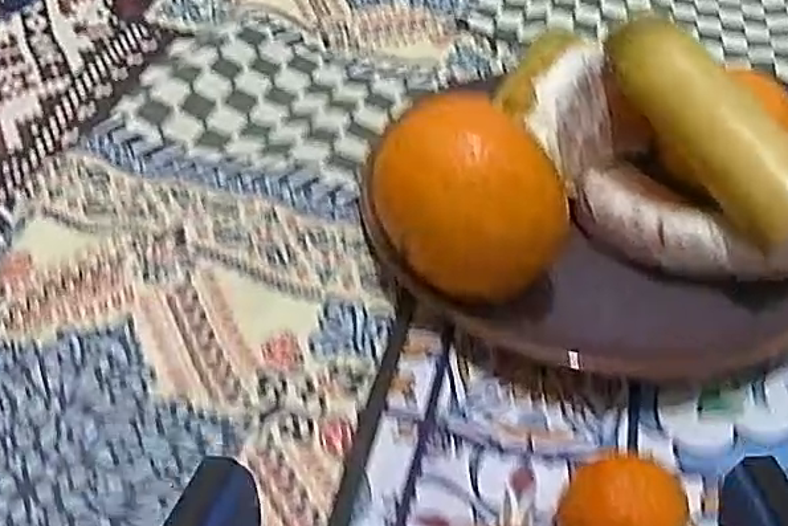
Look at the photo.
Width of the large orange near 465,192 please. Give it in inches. 2.6 inches
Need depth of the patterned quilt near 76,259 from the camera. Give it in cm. 26.2 centimetres
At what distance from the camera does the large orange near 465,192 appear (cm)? 24.1 centimetres
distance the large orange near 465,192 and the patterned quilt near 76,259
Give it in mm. 142 millimetres
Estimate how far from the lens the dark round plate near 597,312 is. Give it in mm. 288 millimetres
